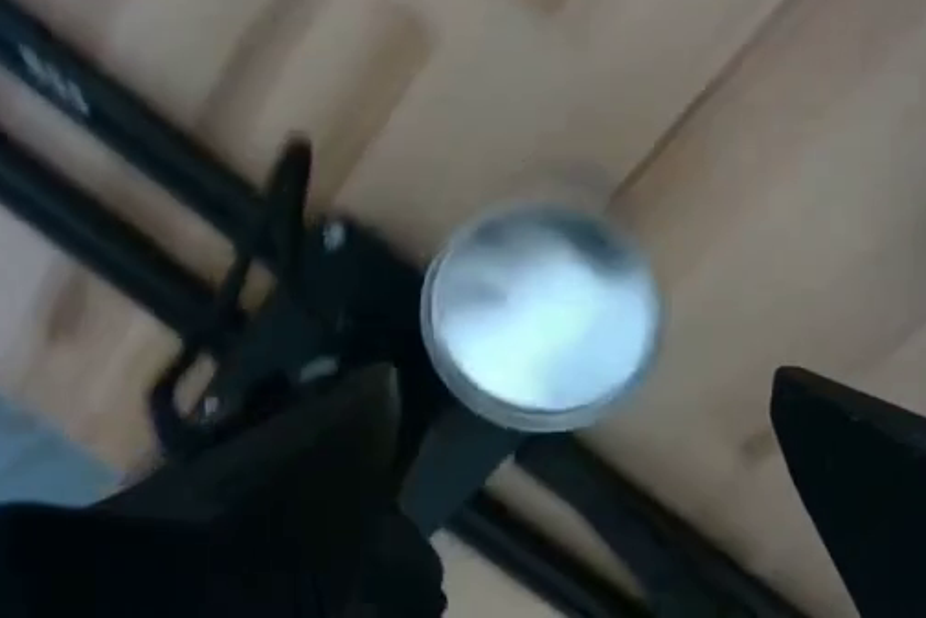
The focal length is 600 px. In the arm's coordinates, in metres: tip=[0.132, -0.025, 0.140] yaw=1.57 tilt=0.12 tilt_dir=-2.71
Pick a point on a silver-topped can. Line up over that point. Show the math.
Silver-topped can: at (542, 315)
Going straight down, the gripper lands at: (587, 299)
Offset right in the image ≈ -0.013 m
Offset up in the image ≈ -0.005 m
Image right, in the arm's axes = (cos(yaw), sin(yaw)) = (cos(1.57), sin(1.57)) = (0.001, 1.000)
Image up, in the arm's axes = (-sin(yaw), cos(yaw)) = (-1.000, 0.001)
Move = offset right · image right + offset up · image up = -0.013 · (0.001, 1.000) + (-0.005) · (-1.000, 0.001) = (0.005, -0.013) m
New position = tip + move = (0.132, -0.025) + (0.005, -0.013) = (0.137, -0.038) m
Distance to move = √(0.005² + (-0.013)²) = 0.014 m
Already lined up (within 0.02 m)? 0.014 < 0.02, so yes
